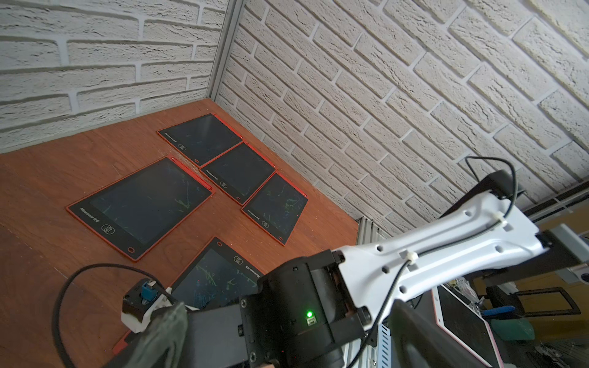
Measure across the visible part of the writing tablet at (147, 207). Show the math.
True size ≈ 14.5 cm
Opposite edges: (122, 178), (169, 232)
Apparent size = sqrt((169 - 122)^2 + (232 - 178)^2) = 72 px
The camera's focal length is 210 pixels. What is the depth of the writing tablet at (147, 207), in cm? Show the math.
Depth = focal length * true size / apparent size = 210 * 14.5 / 72 = 42.3 cm
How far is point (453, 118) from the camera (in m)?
0.54
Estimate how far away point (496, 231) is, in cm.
19.6
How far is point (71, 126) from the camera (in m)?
0.43
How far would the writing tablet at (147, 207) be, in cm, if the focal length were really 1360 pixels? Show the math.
Depth = focal length * true size / apparent size = 1360 * 14.5 / 72 = 273.9 cm
